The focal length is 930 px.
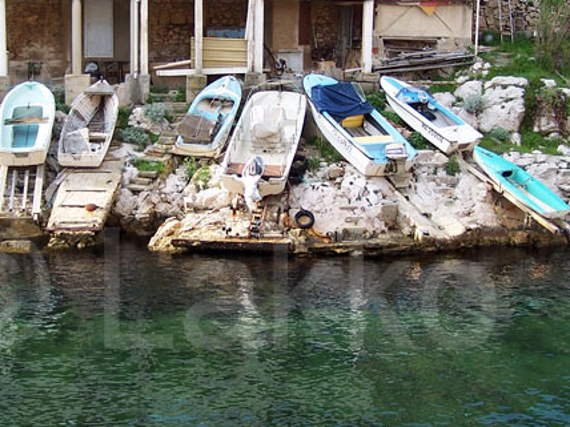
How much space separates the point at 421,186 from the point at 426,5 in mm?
8302

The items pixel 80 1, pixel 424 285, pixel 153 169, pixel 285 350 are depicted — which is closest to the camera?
pixel 285 350

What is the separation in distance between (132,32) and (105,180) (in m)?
6.97

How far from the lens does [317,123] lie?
2667 cm

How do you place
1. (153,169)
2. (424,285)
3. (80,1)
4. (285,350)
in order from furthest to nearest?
1. (80,1)
2. (153,169)
3. (424,285)
4. (285,350)

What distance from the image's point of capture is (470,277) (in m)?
21.6

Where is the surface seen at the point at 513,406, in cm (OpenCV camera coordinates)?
(368, 311, 1530)

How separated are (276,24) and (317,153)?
7.49m

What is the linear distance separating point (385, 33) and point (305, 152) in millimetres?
6670

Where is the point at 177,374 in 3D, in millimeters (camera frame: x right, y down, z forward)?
(-1824, 2735, 15958)

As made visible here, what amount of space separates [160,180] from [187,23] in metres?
8.84

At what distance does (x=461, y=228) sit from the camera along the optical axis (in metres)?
23.7

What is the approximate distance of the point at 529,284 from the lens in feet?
69.3

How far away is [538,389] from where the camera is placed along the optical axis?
16.0 meters

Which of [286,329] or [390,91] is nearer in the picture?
[286,329]

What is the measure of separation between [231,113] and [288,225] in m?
4.91

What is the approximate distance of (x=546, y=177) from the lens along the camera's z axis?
2542 centimetres

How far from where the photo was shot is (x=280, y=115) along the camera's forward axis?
88.1ft

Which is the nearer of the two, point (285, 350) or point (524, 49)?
point (285, 350)

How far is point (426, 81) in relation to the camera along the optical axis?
29594 millimetres

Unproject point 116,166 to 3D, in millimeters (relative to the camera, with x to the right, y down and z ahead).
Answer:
(-4556, -1261, 25121)

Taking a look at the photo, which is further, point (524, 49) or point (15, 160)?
point (524, 49)

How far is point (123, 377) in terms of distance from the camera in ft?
51.8
